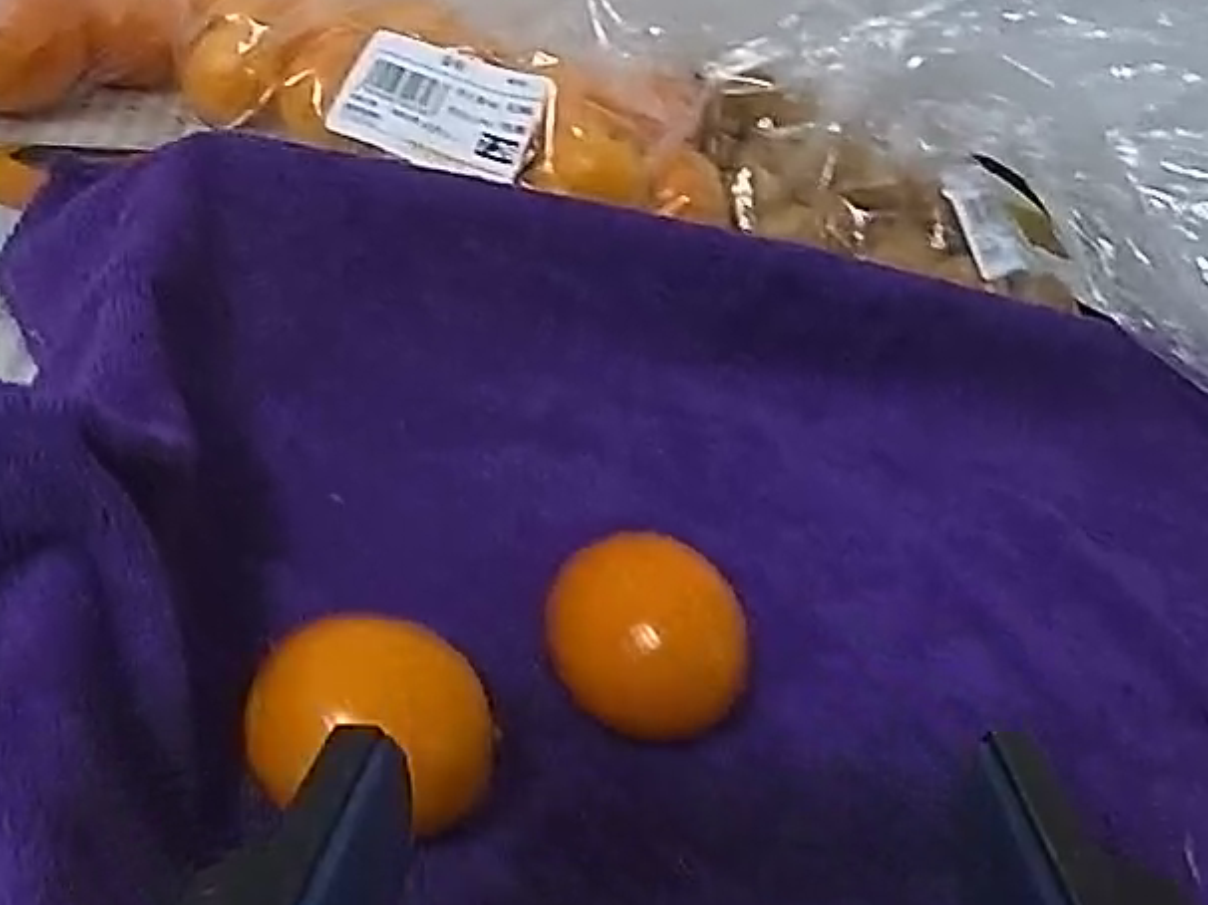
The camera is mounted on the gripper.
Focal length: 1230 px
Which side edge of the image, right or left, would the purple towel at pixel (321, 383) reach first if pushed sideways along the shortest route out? left
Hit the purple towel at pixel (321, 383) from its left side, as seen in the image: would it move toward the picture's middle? yes
